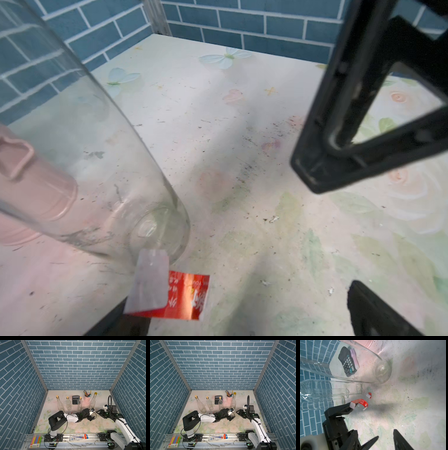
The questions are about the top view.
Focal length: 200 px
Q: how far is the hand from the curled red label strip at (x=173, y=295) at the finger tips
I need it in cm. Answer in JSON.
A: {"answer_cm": 3.5}
